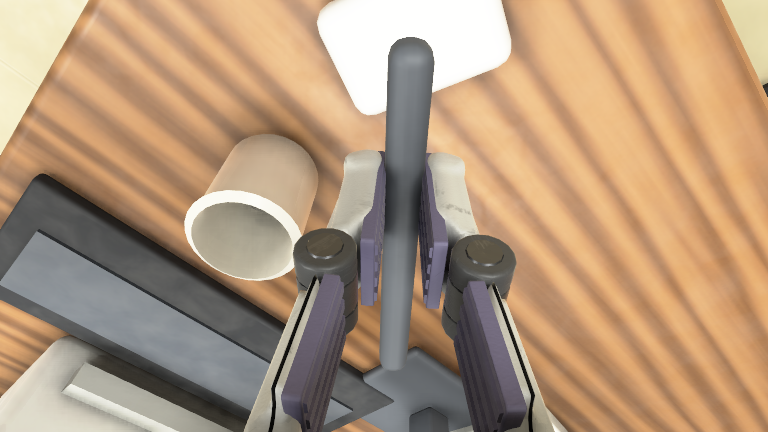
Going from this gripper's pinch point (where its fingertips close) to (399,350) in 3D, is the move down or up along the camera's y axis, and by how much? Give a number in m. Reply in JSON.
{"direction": "down", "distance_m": 0.058}

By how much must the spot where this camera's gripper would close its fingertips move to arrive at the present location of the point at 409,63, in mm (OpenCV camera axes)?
(1, -36, -26)

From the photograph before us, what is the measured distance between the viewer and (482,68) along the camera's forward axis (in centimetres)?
33.0

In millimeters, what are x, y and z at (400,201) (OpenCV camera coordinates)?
(5, -4, 136)

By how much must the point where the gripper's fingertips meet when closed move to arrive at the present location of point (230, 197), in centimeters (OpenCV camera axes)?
(-11.8, -1.2, 18.9)

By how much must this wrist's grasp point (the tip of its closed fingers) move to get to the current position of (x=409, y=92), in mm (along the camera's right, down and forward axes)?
(1, -30, -22)

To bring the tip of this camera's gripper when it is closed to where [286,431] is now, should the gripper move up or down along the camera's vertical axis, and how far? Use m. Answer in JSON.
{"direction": "down", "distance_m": 0.039}

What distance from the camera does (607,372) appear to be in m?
0.61

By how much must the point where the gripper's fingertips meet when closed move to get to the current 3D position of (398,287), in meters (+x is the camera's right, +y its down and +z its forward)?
(-0.001, 0.028, 0.023)

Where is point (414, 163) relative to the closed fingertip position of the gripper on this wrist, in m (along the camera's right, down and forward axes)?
(0.003, -0.013, -0.008)

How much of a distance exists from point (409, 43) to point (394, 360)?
0.13 metres

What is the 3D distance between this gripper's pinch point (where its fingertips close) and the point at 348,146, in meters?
0.28

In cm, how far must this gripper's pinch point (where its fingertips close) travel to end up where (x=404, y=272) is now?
2.9

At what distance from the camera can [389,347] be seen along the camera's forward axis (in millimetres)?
182

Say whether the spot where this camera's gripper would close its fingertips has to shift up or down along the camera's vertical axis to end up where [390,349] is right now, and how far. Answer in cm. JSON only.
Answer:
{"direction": "down", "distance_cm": 5.7}

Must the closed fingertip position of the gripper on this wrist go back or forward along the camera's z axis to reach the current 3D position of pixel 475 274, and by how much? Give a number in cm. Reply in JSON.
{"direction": "back", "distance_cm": 3.9}

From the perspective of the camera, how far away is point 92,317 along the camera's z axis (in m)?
0.55

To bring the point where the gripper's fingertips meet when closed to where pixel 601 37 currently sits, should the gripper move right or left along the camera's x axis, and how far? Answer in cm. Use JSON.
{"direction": "right", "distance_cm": 16.3}
